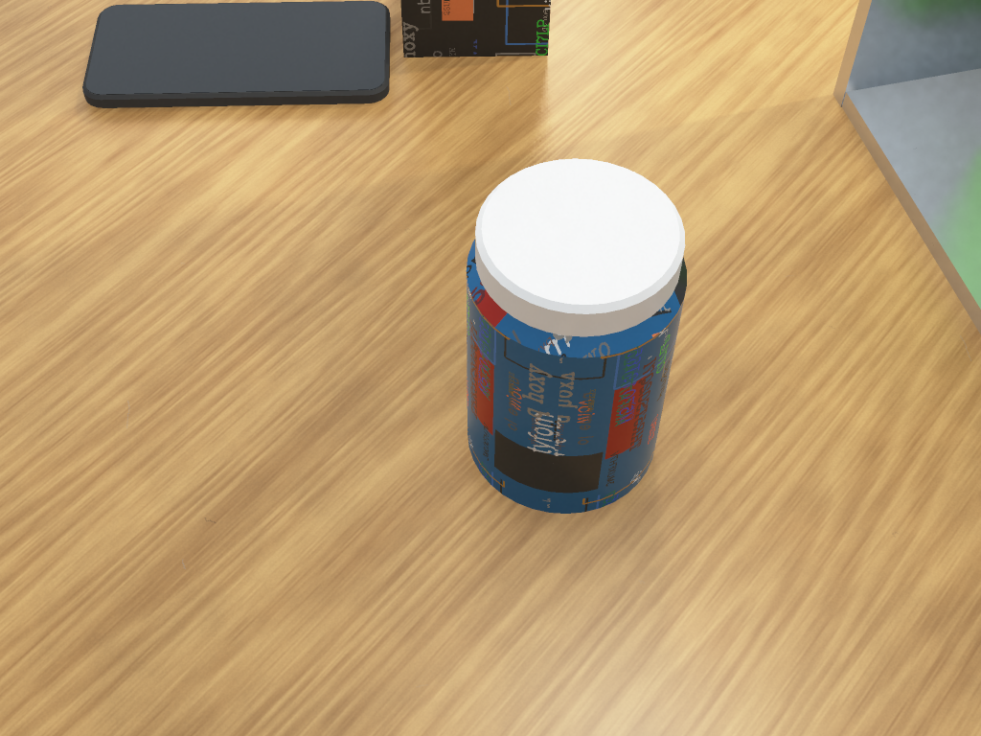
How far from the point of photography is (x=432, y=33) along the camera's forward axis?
63.9 cm

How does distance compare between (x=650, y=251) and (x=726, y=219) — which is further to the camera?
(x=726, y=219)

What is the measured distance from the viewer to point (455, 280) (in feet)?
1.854

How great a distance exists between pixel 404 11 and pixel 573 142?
102mm

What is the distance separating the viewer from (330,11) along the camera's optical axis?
65.9 cm

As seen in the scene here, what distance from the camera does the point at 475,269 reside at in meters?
0.432

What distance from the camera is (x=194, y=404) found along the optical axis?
525 mm

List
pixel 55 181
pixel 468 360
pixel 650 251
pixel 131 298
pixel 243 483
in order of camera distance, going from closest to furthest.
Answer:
1. pixel 650 251
2. pixel 468 360
3. pixel 243 483
4. pixel 131 298
5. pixel 55 181

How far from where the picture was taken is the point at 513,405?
44.6cm

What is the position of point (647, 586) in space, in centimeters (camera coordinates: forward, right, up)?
(47.9, 5.6, -7.9)

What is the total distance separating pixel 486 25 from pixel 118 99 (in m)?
0.177

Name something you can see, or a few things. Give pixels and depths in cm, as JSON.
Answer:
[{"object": "phone", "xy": [239, 55], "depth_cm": 63.8}]

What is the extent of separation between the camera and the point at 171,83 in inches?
24.63

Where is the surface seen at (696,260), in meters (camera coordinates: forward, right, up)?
(0.573, 0.089, 0.046)

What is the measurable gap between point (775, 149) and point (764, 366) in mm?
128

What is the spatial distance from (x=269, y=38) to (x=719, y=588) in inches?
13.71

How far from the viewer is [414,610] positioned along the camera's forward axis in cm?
47.2

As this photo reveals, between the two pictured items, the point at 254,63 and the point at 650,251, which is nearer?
the point at 650,251
